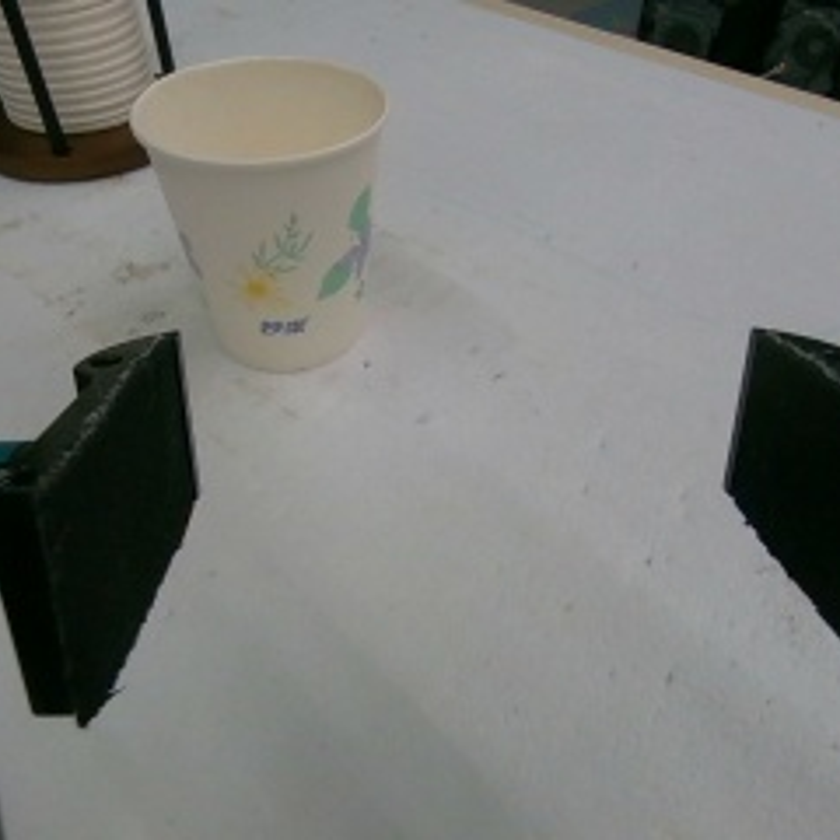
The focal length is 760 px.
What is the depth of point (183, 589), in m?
0.199
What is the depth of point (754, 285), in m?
0.294
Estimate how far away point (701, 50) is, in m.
1.444
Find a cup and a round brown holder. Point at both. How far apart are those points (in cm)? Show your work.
Cup: at (257, 131), depth ≈ 24.8 cm
Round brown holder: at (106, 152), depth ≈ 34.6 cm
Gap across the image ≈ 9.2 cm
Depth gap = 34.6 - 24.8 = 9.8 cm
Distance = √(gap across the image² + depth gap²) = √(9.2² + 9.8²) = 13.4 cm
